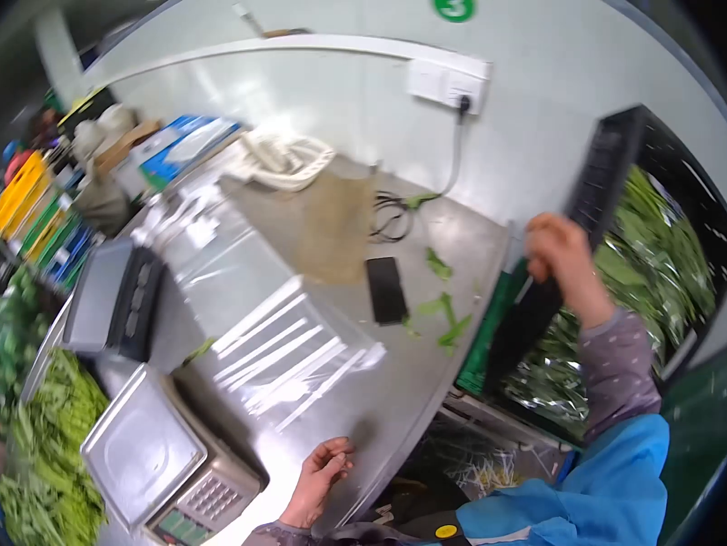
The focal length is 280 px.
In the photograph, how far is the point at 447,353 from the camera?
56.5cm

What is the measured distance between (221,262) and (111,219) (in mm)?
1911

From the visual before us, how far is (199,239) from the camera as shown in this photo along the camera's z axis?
706 mm

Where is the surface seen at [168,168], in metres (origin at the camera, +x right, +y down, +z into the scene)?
(-0.821, -0.459, 0.917)

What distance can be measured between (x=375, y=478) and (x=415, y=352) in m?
0.270

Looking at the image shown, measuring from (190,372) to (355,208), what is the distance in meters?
0.591

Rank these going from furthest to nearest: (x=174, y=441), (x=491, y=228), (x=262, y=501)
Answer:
(x=491, y=228) > (x=262, y=501) > (x=174, y=441)

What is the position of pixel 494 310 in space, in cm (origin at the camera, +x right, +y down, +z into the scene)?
(40.3, 11.0, 78.5)

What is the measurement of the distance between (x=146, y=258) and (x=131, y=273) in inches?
3.17

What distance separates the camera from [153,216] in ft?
2.410

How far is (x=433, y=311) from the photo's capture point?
61.5 centimetres

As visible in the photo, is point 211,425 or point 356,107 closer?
point 211,425

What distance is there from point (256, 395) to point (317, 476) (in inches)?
10.32

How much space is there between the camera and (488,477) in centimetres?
97.8

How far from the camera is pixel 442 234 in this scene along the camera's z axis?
77.9 centimetres

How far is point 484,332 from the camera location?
30.72 inches

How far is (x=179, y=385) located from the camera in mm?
487

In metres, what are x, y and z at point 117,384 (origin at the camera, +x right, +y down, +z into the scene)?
(-0.636, 0.293, 0.470)

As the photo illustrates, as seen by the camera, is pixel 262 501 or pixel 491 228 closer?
pixel 262 501

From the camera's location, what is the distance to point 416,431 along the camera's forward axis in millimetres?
453

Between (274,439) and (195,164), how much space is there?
3.176ft

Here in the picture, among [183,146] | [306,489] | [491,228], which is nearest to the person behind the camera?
[306,489]

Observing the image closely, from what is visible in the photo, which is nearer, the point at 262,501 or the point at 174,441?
the point at 174,441
